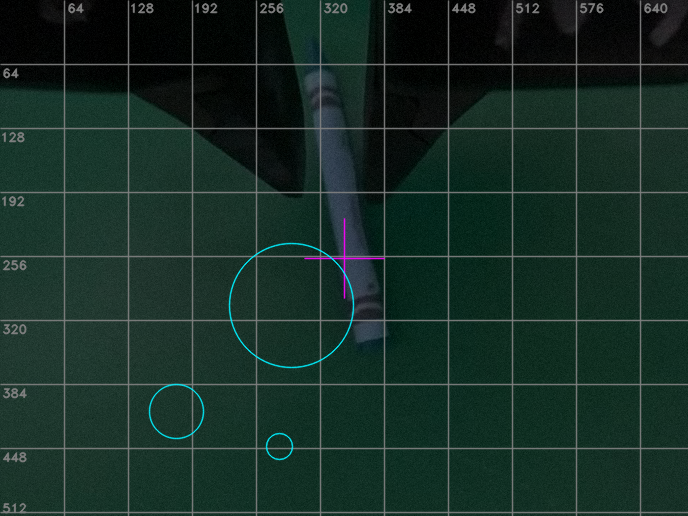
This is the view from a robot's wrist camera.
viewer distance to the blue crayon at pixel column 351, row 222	13 cm.
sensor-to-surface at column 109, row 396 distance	14 cm.
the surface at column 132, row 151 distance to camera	15 cm.
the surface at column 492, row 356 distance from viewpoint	12 cm.
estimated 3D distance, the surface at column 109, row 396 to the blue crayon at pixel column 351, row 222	9 cm.
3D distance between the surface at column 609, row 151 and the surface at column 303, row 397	11 cm.
